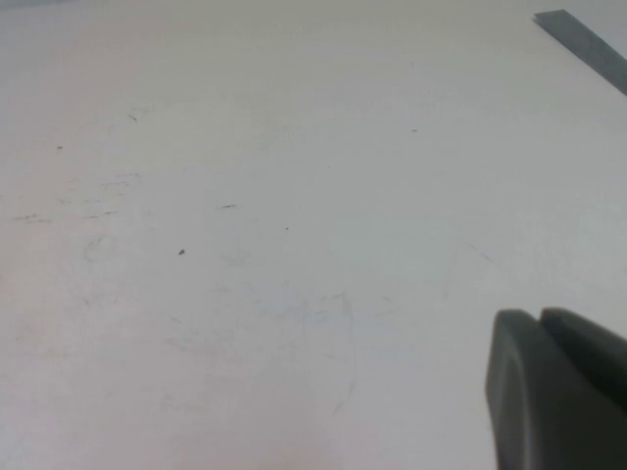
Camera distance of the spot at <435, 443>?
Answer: 10.1 inches.
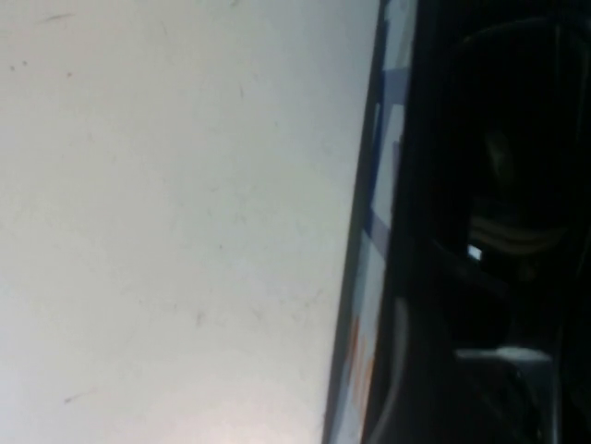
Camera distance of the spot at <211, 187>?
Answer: 6.1 inches.
